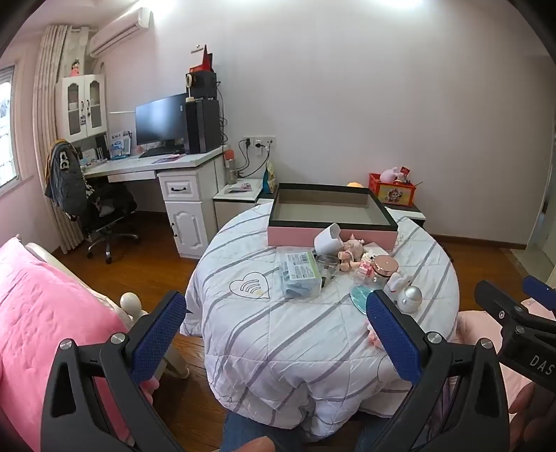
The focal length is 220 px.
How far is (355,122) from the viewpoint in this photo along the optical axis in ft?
4.56

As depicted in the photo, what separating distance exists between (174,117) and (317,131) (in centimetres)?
109.3

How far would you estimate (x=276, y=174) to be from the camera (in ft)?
5.50

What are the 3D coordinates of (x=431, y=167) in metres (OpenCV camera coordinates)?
(1.265, -0.487, 1.417)

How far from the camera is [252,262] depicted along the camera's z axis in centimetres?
40.7

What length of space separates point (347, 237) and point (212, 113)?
4.402 ft

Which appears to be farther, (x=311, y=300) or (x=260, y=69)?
(x=260, y=69)

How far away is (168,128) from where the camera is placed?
1431 mm

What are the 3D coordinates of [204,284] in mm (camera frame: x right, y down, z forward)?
(-131, 105, 365)

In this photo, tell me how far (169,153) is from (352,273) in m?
1.53

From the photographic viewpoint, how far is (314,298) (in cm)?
32.9

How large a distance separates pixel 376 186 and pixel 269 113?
0.93 meters

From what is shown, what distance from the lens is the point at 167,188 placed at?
1.25 m

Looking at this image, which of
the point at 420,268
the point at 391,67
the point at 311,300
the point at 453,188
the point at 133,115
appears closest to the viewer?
the point at 311,300

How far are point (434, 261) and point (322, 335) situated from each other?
12.86 inches

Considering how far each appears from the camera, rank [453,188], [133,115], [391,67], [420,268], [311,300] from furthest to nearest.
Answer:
1. [133,115]
2. [453,188]
3. [391,67]
4. [420,268]
5. [311,300]

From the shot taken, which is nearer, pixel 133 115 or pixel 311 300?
pixel 311 300

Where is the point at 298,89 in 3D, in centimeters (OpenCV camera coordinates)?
(14.8, -97.8, 133.7)

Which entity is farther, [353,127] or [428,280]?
[353,127]

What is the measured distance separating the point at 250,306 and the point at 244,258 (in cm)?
12.0

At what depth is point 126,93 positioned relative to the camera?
1447 mm

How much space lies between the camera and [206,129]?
128.5cm

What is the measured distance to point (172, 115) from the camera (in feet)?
4.51
